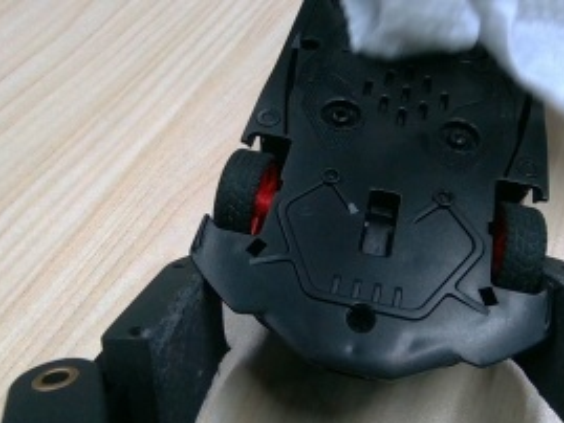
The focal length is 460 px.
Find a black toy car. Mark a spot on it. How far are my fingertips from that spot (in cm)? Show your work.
Where the fingertips would meet: pixel (366, 281), depth ≈ 11.4 cm
Black toy car: pixel (372, 239), depth ≈ 8.2 cm
Forward = object depth - fingertip depth = 8.2 - 11.4 = -3.2 cm
Right of the fingertips ≈ -0.1 cm
Down from the fingertips ≈ -1.0 cm
Straight-line distance = √(forward² + right² + down²) = √((-3.2)² + (-0.1)² + (-1.0)²) = 3.4 cm
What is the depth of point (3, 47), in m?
0.191
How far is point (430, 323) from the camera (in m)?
0.074
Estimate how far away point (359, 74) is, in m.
0.095
